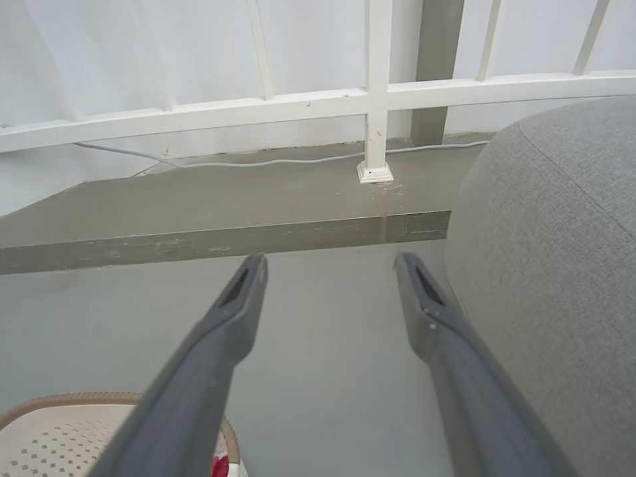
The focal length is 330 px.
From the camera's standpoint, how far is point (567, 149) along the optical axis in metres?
0.265

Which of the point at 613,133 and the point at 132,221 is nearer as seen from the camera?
the point at 613,133

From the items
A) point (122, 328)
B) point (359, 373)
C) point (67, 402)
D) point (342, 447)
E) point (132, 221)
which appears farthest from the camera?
point (132, 221)

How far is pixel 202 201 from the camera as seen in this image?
71.7cm

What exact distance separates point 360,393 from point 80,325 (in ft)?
1.680

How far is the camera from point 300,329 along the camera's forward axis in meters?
0.530

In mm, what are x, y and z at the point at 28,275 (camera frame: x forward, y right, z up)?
(698, -639, -81)

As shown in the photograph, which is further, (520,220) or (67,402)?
(67,402)

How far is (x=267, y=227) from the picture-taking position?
2.071ft

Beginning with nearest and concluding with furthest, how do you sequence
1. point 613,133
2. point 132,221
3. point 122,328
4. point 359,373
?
point 613,133 → point 359,373 → point 122,328 → point 132,221

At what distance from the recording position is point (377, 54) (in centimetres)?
55.8

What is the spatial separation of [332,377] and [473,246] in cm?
26.7

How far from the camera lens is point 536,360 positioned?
0.826 ft

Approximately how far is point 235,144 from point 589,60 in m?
0.807

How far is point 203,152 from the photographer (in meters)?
0.924

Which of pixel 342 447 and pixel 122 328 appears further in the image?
pixel 122 328

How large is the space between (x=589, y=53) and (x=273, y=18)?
628mm

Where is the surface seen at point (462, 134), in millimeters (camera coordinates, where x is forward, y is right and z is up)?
(850, 380, 272)

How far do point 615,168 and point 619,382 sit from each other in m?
0.149

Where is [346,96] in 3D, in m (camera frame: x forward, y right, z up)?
(0.602, 0.052, 0.264)

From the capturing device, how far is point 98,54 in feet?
2.448

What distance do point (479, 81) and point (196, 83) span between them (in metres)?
0.649

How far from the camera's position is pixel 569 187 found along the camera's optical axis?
0.245m
